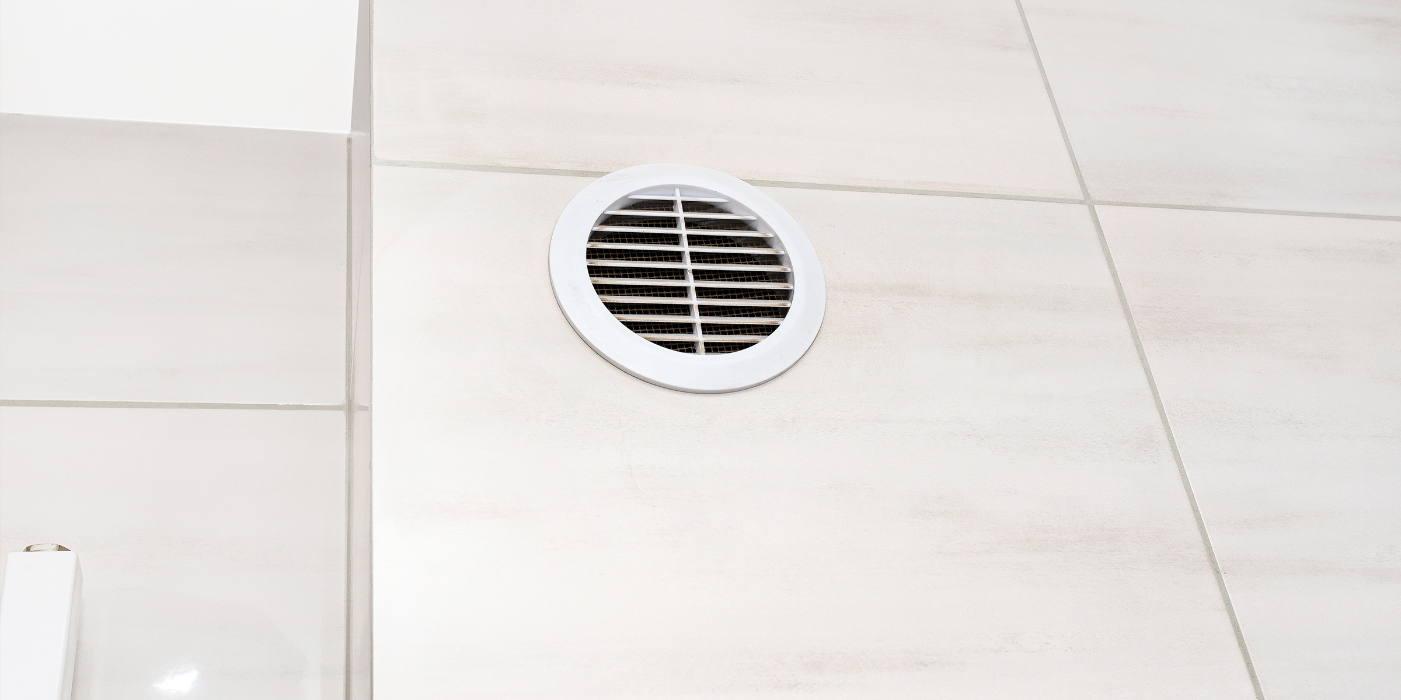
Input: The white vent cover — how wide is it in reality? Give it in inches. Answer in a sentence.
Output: Edge to edge, the white vent cover spans 5.8 inches.
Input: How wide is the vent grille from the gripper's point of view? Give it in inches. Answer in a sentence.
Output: A grasp on the vent grille requires a jaw opening of about 4.4 inches.
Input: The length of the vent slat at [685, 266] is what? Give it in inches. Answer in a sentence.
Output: A ruler laid along the vent slat at [685, 266] would read about 4.2 inches.
